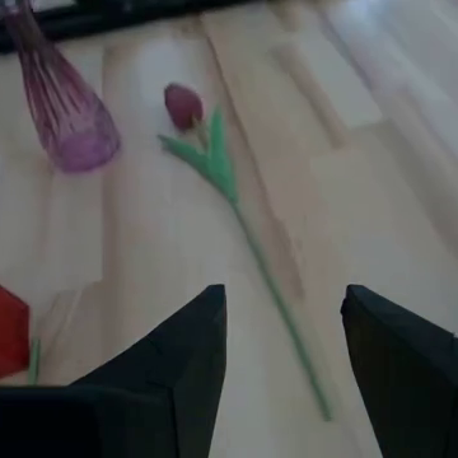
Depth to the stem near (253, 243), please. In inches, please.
12.2 inches.

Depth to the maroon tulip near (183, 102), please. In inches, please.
15.4 inches.

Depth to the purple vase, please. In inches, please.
14.2 inches.

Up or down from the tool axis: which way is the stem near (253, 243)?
Down.

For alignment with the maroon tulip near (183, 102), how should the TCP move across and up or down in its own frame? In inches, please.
2.9 inches to the left, 1.3 inches up.

